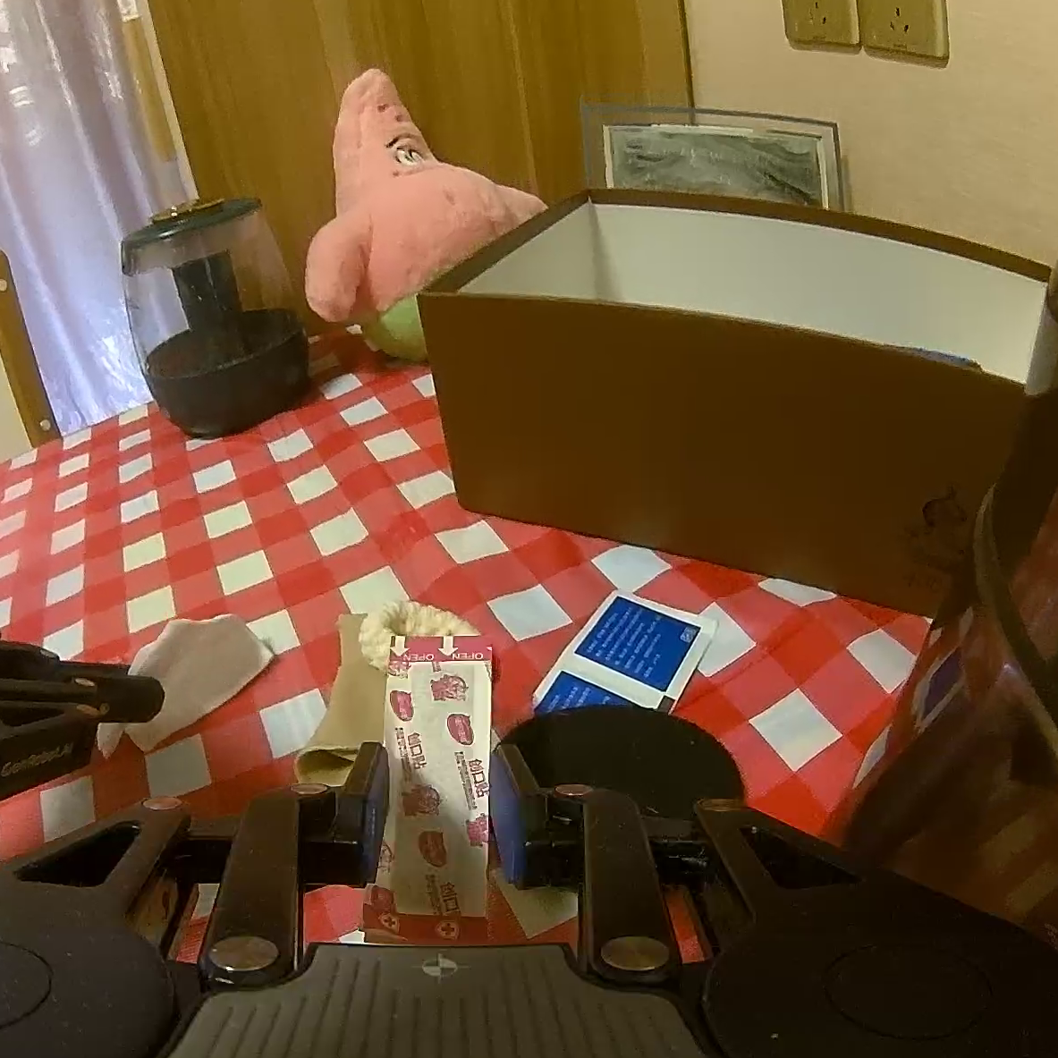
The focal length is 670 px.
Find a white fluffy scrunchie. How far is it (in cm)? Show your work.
Location: (402, 617)
Edges: (360, 646), (450, 612)
Span in the image = sqrt((450 - 360)**2 + (646 - 612)**2) = 96 px
Actual span ~ 3.9 cm
Distance from the camera = focal length * actual span / span in the image = 670 * 3.9 / 96 = 27.2 cm
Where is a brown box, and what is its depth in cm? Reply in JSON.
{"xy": [785, 392], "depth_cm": 20.9}
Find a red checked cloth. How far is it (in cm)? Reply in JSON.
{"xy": [129, 525], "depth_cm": 39.4}
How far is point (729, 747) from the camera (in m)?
0.221
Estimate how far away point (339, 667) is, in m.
0.259
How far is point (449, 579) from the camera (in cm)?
30.9
